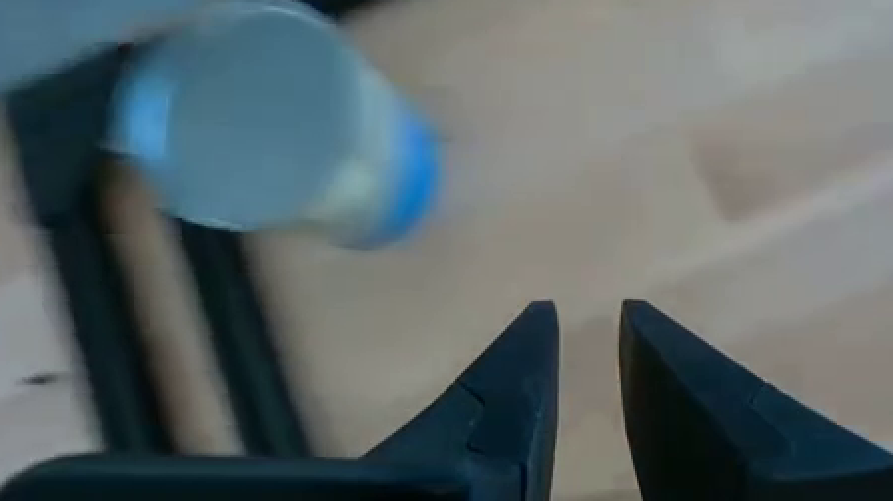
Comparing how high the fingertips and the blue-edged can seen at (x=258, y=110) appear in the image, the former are lower.
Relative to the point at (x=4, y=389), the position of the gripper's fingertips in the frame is higher.
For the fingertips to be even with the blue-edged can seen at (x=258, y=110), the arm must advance 8.5 cm.
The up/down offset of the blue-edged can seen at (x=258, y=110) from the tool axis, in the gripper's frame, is 2.1 cm up.
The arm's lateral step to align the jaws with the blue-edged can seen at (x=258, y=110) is 8.5 cm to the left.
